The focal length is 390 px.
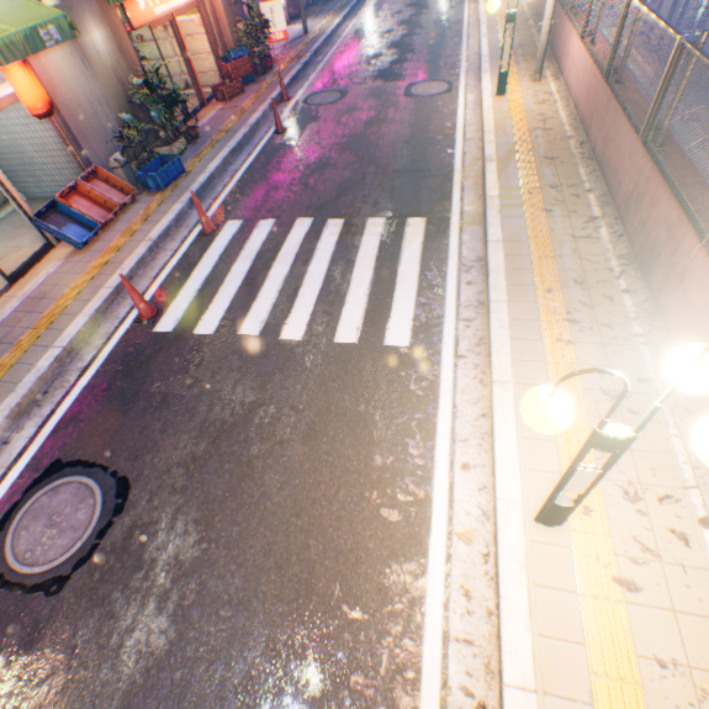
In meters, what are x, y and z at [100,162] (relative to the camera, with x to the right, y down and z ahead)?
(-5.78, -4.38, 8.80)

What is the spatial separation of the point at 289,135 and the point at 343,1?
16999 millimetres

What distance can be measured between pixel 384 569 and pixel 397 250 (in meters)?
4.92

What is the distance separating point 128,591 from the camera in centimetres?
387

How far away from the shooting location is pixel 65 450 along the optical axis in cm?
501

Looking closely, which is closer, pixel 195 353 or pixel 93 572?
pixel 93 572

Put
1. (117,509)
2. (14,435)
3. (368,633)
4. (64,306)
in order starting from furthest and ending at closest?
(64,306) → (14,435) → (117,509) → (368,633)

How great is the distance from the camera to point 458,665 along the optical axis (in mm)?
3219

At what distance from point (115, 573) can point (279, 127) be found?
10.9 meters

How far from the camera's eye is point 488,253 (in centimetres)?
614

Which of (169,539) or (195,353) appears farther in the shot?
(195,353)

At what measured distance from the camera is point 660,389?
433 centimetres

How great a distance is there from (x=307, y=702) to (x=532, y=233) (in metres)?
6.49

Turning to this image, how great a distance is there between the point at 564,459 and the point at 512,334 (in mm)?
1693

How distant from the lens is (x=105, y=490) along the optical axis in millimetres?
4591

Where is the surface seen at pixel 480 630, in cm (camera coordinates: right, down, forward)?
(104, 230, 334)

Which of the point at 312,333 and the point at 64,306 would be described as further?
the point at 64,306

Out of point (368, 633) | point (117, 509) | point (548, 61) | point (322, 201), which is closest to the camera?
point (368, 633)

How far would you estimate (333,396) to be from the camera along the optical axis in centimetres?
504

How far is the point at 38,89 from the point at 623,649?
439 inches

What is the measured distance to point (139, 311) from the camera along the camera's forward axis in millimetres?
6366

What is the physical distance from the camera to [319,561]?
3834 millimetres

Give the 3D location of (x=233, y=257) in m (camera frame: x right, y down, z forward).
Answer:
(-2.27, -1.83, 7.32)
